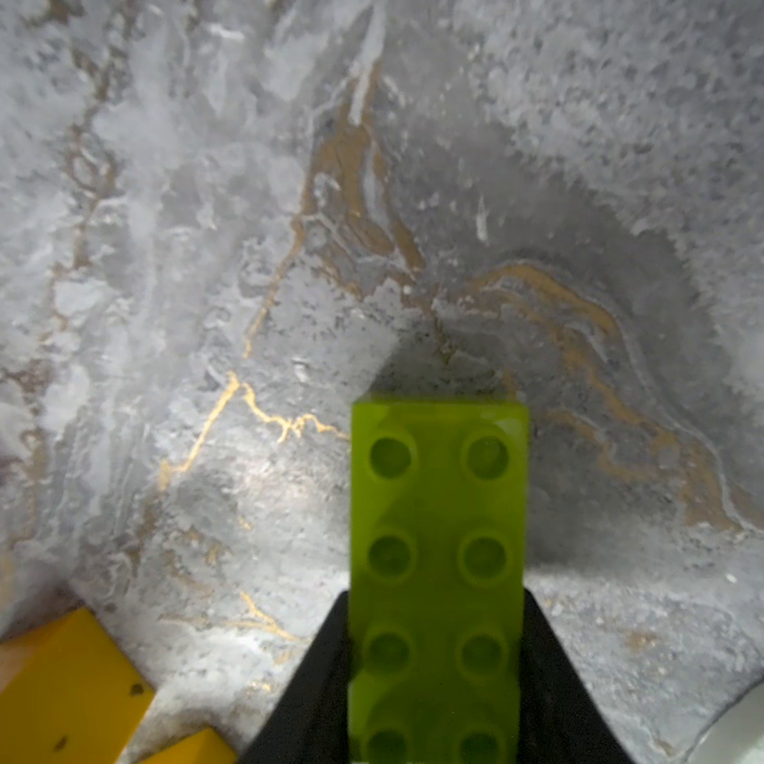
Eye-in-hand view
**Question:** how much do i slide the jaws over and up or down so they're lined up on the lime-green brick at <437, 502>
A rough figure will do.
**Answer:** That's 0 millimeters to the left and 36 millimeters up.

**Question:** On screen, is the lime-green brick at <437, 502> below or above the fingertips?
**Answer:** The lime-green brick at <437, 502> appears above the fingertips in the photo.

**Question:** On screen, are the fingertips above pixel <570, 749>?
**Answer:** Yes.

